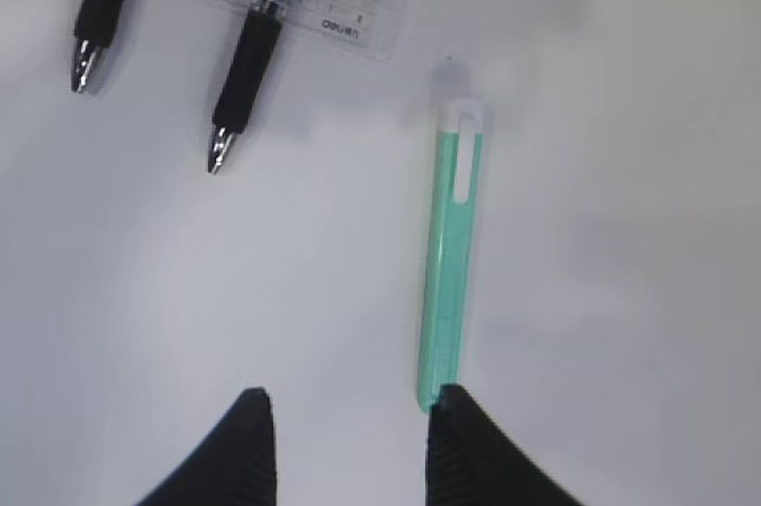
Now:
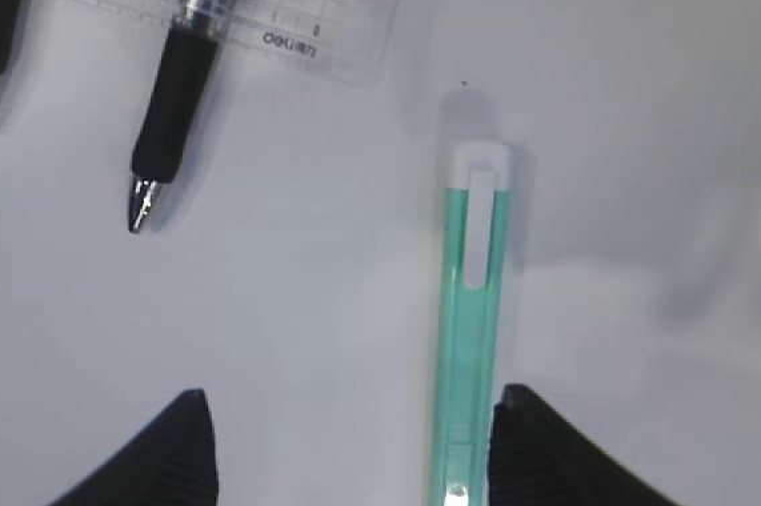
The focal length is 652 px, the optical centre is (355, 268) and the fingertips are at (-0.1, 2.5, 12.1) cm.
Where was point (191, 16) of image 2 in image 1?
[267, 6]
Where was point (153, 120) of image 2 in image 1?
[231, 83]
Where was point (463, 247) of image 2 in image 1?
[454, 174]
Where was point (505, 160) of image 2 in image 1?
[482, 111]
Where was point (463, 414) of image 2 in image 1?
[447, 298]
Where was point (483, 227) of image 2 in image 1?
[467, 159]
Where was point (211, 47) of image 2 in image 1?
[277, 28]
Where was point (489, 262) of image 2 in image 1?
[470, 184]
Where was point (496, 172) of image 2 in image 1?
[476, 120]
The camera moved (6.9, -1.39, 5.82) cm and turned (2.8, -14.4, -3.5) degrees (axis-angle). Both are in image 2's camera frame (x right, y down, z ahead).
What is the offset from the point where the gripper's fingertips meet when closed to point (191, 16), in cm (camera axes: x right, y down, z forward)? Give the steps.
Match in image 1: (267, 6)
Lens distortion: small
Corrected for the turn = (267, 6) rotated by (-2.8, 14.4, 3.5) degrees = (447, 42)
Disparity in x = 447 - 191 = 256 px
Pixels from centre = 447 - 355 = 92 px
Depth = (focal length * move right - pixels from centre * move ahead) / disparity = (652 * 6.9 - 92 * 5.82) / 256 = (4498.8 - 535.44) / 256 = 3963.36 / 256 = 15.5 cm
Right of the camera = (x - centre x) * depth / focal length = (191 - 355) * 15.5 / 652 = -3.9 cm
Down from the camera = (y - centre y) * depth / focal length = (16 - 268) * 15.5 / 652 = -6.0 cm
Offset = (right, down, depth) - fingertips = (-3.9, -6.0, 15.5) - (-0.1, 2.5, 12.1) = (-3.8, -8.5, 3.4) cm
Between the fingers? no
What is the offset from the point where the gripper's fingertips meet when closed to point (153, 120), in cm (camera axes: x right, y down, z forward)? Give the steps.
Match in image 1: (231, 83)
Lens distortion: small
Corrected for the turn = (231, 83) rotated by (-2.8, 14.4, 3.5) degrees = (407, 117)
Disparity in x = 407 - 153 = 254 px
Pixels from centre = 407 - 355 = 52 px
Depth = (focal length * move right - pixels from centre * move ahead) / disparity = (652 * 6.9 - 52 * 5.82) / 254 = (4498.8 - 302.64) / 254 = 4196.16 / 254 = 16.5 cm
Right of the camera = (x - centre x) * depth / focal length = (153 - 355) * 16.5 / 652 = -5.1 cm
Down from the camera = (y - centre y) * depth / focal length = (120 - 268) * 16.5 / 652 = -3.7 cm
Offset = (right, down, depth) - fingertips = (-5.1, -3.7, 16.5) - (-0.1, 2.5, 12.1) = (-5.0, -6.2, 4.4) cm
Between the fingers? no
